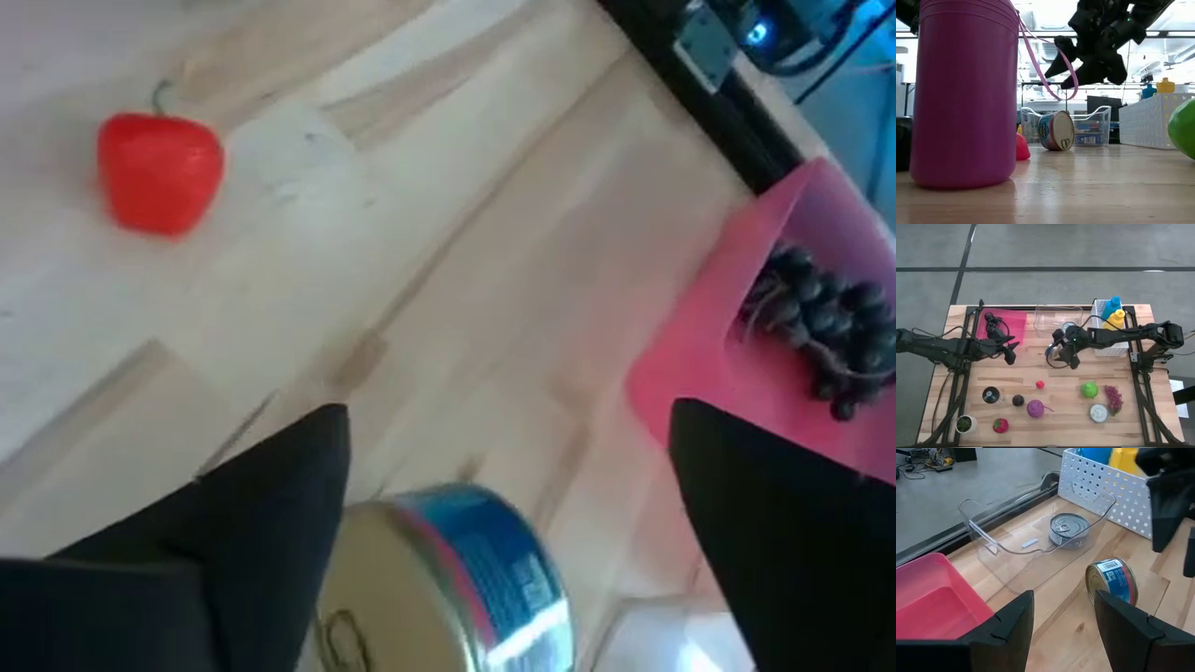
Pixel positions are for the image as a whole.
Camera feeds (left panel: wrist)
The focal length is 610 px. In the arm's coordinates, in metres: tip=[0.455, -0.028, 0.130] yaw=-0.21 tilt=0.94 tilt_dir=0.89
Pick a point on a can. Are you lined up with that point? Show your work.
Can: at (441, 579)
Where the gripper would land if lowered straight down: (292, 523)
Offset right in the image ≈ 0.018 m
Offset up in the image ≈ -0.021 m
Image right, in the arm's axes = (cos(yaw), sin(yaw)) = (cos(-0.21), sin(-0.21)) = (0.978, -0.208)
Image up, in the arm's axes = (-sin(yaw), cos(yaw)) = (0.208, 0.978)
Move = offset right × image right + offset up × image up = 0.018 × (0.978, -0.208) + (-0.021) × (0.208, 0.978) = (0.013, -0.024) m
Goal = tip + move = (0.455, -0.028) + (0.013, -0.024) = (0.468, -0.052) m
Distance to move = √(0.013² + (-0.024)²) = 0.027 m
Lined up (within 0.02 m)? 0.027 ≥ 0.02, so no
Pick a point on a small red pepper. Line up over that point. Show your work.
Small red pepper: at (159, 172)
Where the gripper would land if lowered straight down: (292, 523)
Offset right in the image ≈ -0.068 m
Offset up in the image ≈ 0.105 m
Image right, in the arm's axes = (cos(yaw), sin(yaw)) = (cos(-0.21), sin(-0.21)) = (0.978, -0.208)
Image up, in the arm's axes = (-sin(yaw), cos(yaw)) = (0.208, 0.978)
Move = offset right × image right + offset up × image up = -0.068 × (0.978, -0.208) + 0.105 × (0.208, 0.978) = (-0.045, 0.117) m
Goal = tip + move = (0.455, -0.028) + (-0.045, 0.117) = (0.410, 0.089) m
Distance to move = √((-0.045)² + 0.117²) = 0.125 m
Lined up before moving (within 0.02 m)? 0.125 ≥ 0.02, so no
